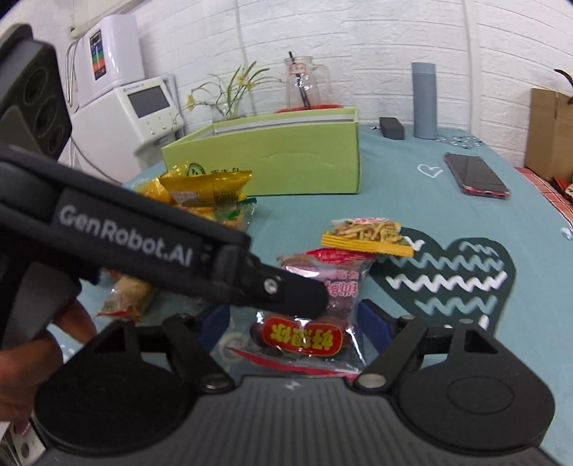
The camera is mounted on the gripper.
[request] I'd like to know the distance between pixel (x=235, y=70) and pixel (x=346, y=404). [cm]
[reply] 91.6 cm
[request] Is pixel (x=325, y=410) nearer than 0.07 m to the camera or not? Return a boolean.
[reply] true
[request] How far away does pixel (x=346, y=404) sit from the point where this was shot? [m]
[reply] 0.048 m
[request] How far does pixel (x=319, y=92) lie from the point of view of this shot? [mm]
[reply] 641 mm
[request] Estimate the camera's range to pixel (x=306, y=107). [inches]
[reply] 26.3 in
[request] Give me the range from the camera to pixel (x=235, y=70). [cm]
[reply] 72.6 cm
